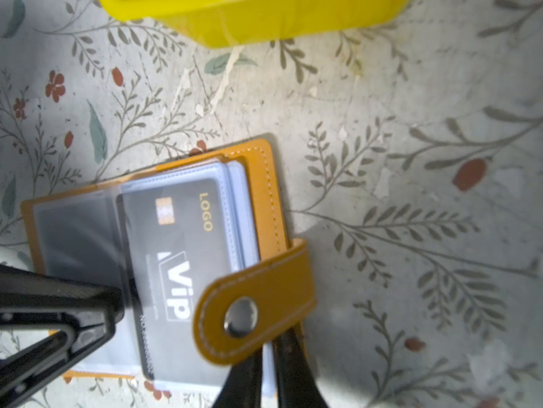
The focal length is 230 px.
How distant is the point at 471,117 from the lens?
0.241ft

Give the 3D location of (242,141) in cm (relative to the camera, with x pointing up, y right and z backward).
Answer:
(2.5, -1.3, -9.8)

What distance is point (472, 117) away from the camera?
0.241 feet

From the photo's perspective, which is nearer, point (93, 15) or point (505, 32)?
point (505, 32)

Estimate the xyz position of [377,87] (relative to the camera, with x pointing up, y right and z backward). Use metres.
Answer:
(0.039, 0.038, -0.081)

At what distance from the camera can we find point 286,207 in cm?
9.6

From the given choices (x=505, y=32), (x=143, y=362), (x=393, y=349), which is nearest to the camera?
(x=505, y=32)

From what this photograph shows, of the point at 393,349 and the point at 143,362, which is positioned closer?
the point at 393,349

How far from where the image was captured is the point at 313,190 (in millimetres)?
92

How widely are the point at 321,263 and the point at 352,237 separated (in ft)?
0.052

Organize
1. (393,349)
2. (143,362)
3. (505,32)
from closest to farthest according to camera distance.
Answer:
(505,32), (393,349), (143,362)

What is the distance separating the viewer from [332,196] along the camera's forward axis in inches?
3.53

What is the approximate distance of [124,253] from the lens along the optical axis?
11.2cm

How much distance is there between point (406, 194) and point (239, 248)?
0.066 m

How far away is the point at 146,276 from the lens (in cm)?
10.8

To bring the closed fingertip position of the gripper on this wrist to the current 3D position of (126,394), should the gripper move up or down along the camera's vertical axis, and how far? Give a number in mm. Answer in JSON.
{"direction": "down", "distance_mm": 59}

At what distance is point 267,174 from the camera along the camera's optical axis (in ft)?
0.299

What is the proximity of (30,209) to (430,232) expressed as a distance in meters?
0.202

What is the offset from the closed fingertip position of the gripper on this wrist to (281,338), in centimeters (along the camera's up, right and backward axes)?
(0.5, 0.5, 1.5)

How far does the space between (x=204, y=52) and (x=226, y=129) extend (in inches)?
1.31

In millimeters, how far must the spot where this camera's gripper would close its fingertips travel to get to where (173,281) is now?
47

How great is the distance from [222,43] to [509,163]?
10.8 centimetres

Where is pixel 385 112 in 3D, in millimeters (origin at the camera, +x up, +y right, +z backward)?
(30, 41, -81)

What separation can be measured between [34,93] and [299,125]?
0.165 metres

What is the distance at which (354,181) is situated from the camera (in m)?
0.086

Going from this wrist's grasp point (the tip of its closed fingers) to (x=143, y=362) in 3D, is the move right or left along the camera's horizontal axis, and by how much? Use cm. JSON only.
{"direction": "left", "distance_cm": 6.1}
